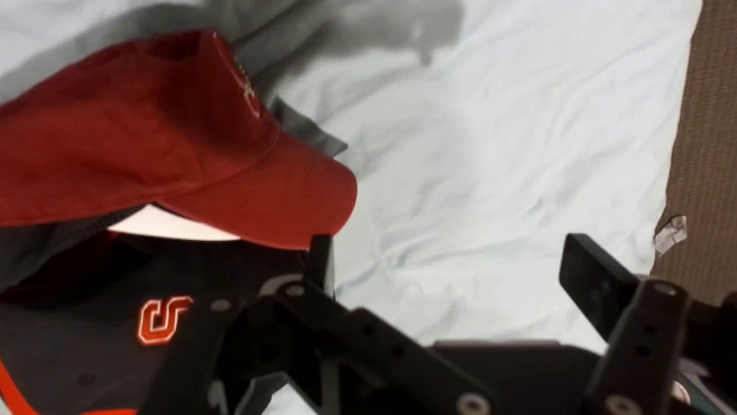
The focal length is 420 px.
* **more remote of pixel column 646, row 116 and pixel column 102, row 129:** pixel column 646, row 116
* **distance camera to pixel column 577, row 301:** 15.1 cm
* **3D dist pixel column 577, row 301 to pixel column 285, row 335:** 10.4 cm
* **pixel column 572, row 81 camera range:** 38.1 cm
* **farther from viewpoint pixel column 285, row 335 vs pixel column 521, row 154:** pixel column 521, row 154
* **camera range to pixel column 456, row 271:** 45.4 cm
